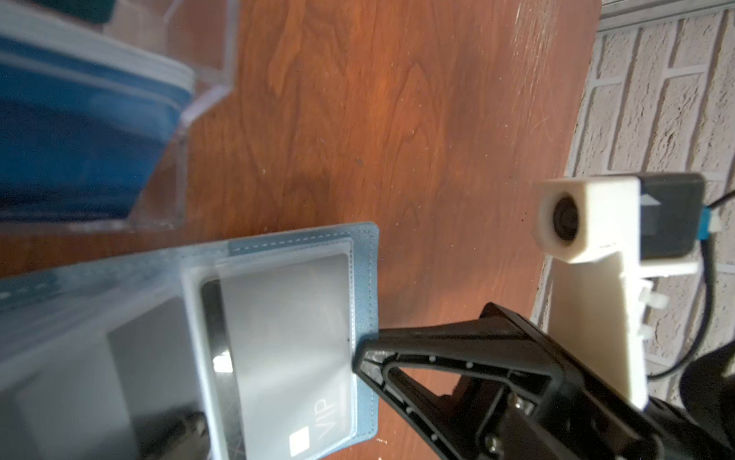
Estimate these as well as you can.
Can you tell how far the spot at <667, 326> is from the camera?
48 centimetres
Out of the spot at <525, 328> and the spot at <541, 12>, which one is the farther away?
the spot at <541, 12>
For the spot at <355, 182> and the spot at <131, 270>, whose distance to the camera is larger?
the spot at <355, 182>
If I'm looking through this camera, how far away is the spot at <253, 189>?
11 centimetres
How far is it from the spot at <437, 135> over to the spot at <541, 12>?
22 centimetres
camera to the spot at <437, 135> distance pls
20 centimetres
